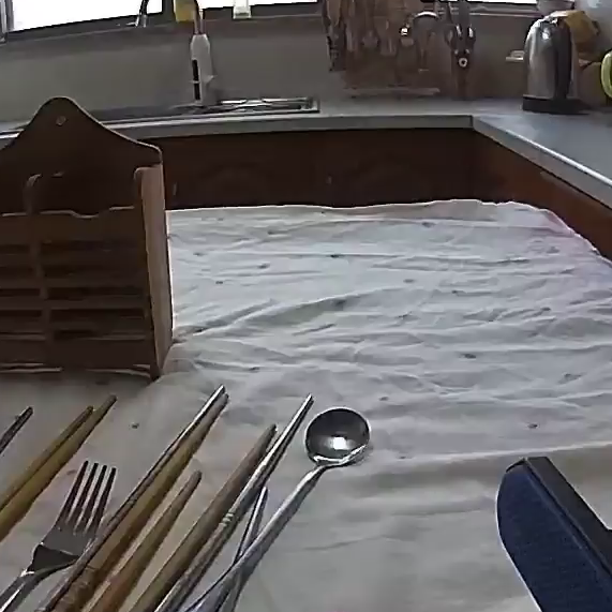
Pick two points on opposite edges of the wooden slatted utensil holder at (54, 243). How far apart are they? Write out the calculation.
Physical size ~ 19.1 cm
Edges: (44, 104), (61, 369)
Size in pixels = sqrt((61 - 44)**2 + (369 - 104)**2) = 266 px
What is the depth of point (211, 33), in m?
1.971
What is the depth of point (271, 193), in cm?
150.1
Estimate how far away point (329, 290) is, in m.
0.563
